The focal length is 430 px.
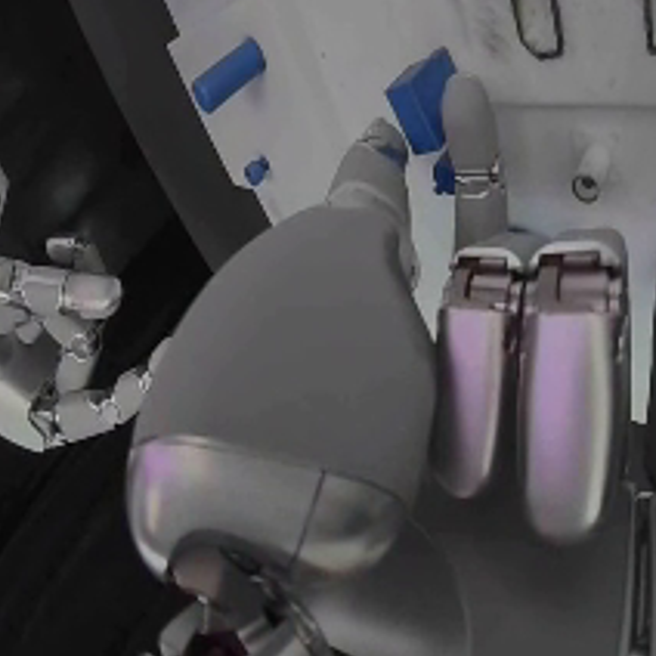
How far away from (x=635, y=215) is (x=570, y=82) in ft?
0.162

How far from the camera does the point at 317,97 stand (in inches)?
7.59

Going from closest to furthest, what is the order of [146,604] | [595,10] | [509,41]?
1. [595,10]
2. [509,41]
3. [146,604]

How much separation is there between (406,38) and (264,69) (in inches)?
3.59

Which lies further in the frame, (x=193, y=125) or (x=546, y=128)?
(x=193, y=125)

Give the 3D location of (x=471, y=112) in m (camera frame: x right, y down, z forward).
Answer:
(0.041, -0.049, 0.110)

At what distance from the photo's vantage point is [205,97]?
0.182 meters

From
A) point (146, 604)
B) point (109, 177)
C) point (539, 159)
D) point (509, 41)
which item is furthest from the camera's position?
point (146, 604)

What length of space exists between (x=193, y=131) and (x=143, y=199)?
845 mm

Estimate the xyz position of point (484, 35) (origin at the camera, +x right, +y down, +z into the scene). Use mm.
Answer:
(47, -71, 109)

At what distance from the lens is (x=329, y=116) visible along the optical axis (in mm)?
200

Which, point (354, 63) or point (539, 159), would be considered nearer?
point (539, 159)

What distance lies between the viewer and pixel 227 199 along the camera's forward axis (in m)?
0.414

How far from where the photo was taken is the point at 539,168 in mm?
136

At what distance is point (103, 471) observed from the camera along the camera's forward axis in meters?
1.342

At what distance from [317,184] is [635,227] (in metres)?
0.168

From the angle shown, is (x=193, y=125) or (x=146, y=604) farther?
(x=146, y=604)

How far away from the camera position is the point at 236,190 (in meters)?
0.381

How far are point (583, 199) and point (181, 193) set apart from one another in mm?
516

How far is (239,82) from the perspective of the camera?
18.9cm

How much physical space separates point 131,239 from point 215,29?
3.524 feet

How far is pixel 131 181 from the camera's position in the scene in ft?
3.496

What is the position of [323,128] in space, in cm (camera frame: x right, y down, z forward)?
(-0.4, -7.9, 20.2)
